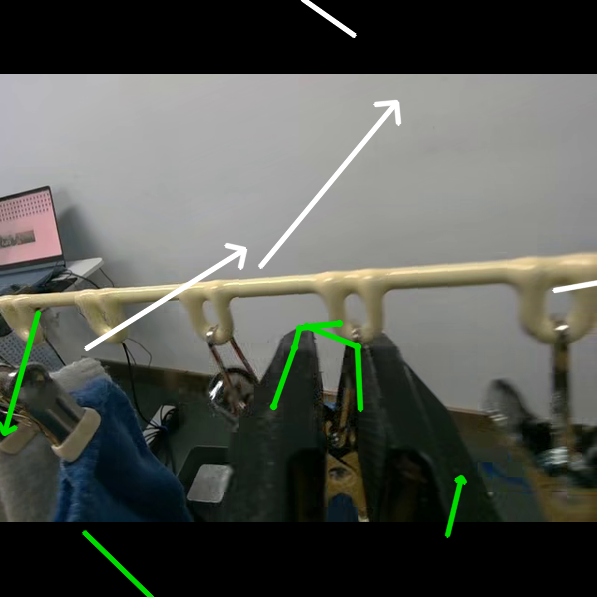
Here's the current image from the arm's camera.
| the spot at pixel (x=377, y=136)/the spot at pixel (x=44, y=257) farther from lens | The spot at pixel (x=44, y=257) |
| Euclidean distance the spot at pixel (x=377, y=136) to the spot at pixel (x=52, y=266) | 93.8 cm |
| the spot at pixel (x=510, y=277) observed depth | 7.9 cm |
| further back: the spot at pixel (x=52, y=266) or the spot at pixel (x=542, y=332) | The spot at pixel (x=52, y=266) |
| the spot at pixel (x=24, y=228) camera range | 102.3 cm |
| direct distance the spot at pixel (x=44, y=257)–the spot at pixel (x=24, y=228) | 10.3 cm |
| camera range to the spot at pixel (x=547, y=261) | 7.9 cm |
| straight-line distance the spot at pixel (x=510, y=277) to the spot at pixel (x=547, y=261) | 0.9 cm |
